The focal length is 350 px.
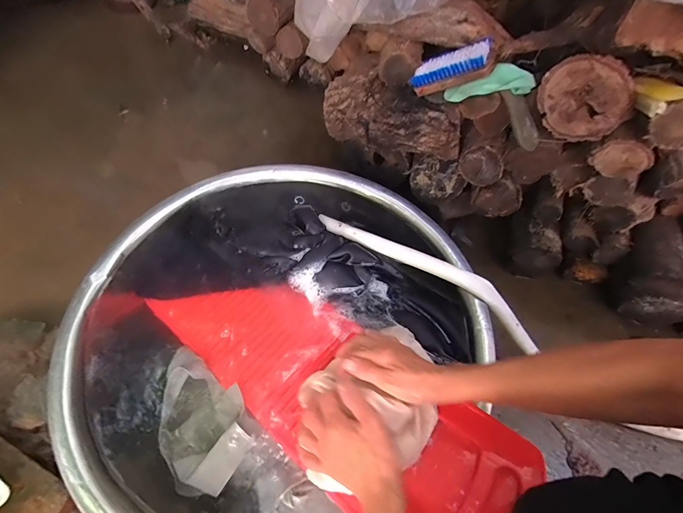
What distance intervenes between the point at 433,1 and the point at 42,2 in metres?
1.444

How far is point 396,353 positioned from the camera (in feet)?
1.448

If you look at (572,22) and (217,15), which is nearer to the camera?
(572,22)

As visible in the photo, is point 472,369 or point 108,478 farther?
point 108,478

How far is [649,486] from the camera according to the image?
0.302m

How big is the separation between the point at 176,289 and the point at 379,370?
379 mm

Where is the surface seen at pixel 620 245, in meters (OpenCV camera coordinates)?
(0.560, -0.022, 0.701)

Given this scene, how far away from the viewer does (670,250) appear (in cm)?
65.7

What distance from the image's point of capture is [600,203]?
662 millimetres

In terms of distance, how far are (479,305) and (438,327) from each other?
0.271 feet

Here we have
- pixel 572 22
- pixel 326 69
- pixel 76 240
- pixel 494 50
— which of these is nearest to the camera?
pixel 572 22

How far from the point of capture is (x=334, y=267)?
614mm

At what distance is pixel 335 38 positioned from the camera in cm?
63.0

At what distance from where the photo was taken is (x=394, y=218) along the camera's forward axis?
0.694 m

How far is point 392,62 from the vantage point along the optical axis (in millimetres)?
604

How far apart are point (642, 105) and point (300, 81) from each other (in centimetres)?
92.2

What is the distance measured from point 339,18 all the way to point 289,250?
38.5 centimetres

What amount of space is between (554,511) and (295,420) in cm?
30.6

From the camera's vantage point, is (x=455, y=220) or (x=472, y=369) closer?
(x=472, y=369)

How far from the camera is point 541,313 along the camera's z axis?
755mm

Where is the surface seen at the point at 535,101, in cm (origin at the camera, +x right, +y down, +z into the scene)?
(32.8, -26.3, 59.3)

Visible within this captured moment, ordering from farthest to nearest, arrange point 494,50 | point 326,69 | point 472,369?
point 326,69 → point 494,50 → point 472,369

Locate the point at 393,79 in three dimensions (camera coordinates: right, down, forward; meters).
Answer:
(0.094, -0.319, 0.629)
